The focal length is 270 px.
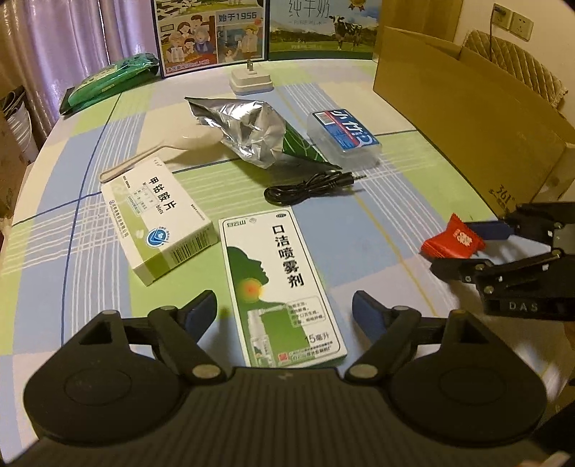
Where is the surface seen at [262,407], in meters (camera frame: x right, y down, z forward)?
(-0.005, 0.038, 0.049)

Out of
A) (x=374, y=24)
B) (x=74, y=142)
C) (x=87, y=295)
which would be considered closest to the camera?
(x=87, y=295)

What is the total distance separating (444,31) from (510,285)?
1.049 metres

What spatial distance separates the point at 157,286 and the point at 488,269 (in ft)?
0.800

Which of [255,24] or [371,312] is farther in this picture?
[255,24]

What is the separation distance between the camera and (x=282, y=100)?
0.373 metres

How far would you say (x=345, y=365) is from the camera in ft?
0.519

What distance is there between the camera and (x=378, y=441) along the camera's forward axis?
37 mm

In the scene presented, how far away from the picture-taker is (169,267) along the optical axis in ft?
0.632

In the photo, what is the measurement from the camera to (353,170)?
278 millimetres

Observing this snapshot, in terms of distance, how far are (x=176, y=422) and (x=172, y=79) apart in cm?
55.1

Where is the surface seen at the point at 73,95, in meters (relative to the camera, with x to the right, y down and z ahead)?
(-0.408, -0.260, 0.345)

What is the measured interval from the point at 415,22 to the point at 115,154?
0.942 m

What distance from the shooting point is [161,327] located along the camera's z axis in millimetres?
82

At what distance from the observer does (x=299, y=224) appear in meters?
0.231

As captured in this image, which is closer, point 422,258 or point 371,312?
point 371,312

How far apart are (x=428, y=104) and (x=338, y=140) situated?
0.569 feet

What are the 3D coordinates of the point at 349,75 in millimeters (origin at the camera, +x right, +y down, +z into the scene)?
(127, -309, 463)

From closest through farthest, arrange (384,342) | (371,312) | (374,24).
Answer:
1. (384,342)
2. (371,312)
3. (374,24)

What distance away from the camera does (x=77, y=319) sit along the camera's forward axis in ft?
0.527

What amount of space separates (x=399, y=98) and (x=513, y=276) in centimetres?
33.8

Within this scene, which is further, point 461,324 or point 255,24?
point 255,24

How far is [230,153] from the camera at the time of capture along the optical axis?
288 mm
